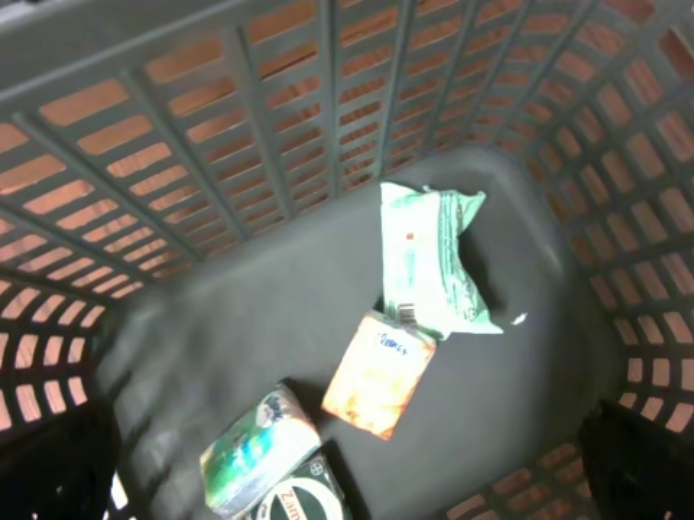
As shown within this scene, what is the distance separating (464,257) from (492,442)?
137 mm

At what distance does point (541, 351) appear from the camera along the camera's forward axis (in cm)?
35.2

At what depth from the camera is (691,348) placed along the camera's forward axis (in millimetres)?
288

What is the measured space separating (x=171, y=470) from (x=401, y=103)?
0.952 ft

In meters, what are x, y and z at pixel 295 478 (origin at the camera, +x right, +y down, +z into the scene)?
(-0.034, 0.145, 0.309)

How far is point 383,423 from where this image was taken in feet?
1.017

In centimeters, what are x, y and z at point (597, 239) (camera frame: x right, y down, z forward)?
(17.3, -1.4, 32.3)

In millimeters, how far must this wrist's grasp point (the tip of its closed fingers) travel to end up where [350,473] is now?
264

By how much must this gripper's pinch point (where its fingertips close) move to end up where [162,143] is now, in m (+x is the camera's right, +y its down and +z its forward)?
(-0.076, -0.083, 0.101)

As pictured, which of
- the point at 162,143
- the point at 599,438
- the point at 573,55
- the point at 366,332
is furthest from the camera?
the point at 366,332

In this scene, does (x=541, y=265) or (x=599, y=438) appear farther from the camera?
(x=541, y=265)

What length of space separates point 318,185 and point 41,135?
178mm

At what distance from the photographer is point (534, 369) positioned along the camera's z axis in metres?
0.349

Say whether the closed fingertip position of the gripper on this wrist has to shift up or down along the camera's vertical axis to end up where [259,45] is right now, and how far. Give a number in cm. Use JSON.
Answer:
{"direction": "up", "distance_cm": 11.2}

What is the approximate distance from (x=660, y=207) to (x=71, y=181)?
30.1 centimetres

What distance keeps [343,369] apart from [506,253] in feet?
0.512

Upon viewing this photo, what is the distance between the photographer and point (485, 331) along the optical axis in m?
0.325

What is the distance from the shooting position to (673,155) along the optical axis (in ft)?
0.806

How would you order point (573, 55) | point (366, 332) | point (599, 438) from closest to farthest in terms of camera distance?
point (599, 438) → point (573, 55) → point (366, 332)

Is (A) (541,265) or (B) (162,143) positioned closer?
(B) (162,143)

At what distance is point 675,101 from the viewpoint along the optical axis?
23.1cm

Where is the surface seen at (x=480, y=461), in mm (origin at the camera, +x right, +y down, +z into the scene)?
(96, 145, 335)

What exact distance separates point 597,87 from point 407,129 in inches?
4.38

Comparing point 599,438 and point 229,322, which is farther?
point 229,322

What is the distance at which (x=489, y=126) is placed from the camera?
0.338 m

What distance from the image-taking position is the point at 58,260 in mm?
243

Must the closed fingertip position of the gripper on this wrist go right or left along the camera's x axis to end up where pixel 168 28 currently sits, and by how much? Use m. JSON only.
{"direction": "left", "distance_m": 0.054}
